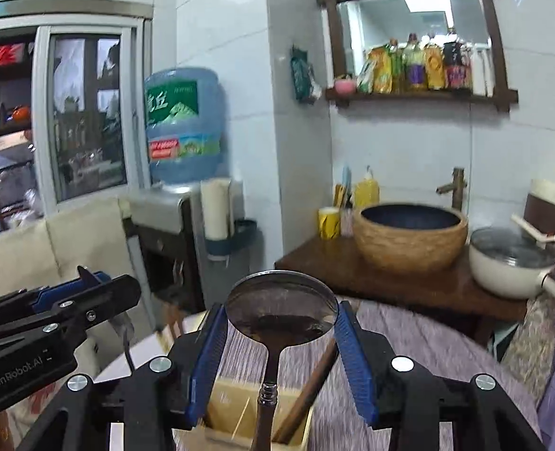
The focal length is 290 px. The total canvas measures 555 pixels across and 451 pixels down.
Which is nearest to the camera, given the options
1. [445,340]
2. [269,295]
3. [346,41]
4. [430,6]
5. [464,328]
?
[269,295]

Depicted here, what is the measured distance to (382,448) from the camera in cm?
29.4

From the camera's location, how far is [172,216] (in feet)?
2.73

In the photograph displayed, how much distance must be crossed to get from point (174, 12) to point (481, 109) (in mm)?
1327

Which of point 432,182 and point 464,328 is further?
point 432,182

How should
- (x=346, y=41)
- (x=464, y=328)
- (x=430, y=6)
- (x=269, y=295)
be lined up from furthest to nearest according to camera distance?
(x=346, y=41), (x=430, y=6), (x=464, y=328), (x=269, y=295)

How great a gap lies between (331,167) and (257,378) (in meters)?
0.96

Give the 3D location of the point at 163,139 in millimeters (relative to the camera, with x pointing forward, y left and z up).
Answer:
(839, 357, 273)

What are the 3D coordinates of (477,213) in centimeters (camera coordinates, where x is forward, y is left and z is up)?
(92.7, -76.5, 5.3)

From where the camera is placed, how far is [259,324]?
0.12m

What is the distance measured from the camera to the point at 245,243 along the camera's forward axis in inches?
36.89

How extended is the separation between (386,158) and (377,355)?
3.706 feet

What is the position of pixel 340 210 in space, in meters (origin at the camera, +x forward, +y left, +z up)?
(1.135, -0.248, 0.062)

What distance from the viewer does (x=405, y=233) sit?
28.09 inches

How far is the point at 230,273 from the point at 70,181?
688mm

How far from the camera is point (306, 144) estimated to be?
3.424 ft

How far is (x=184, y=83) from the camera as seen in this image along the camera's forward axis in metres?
0.79

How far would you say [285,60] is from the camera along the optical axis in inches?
34.62

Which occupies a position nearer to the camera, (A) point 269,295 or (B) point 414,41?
(A) point 269,295

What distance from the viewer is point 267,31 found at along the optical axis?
2.604ft

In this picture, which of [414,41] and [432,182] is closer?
[414,41]

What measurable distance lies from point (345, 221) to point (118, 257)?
0.89m

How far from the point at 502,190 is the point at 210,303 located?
115.2 centimetres
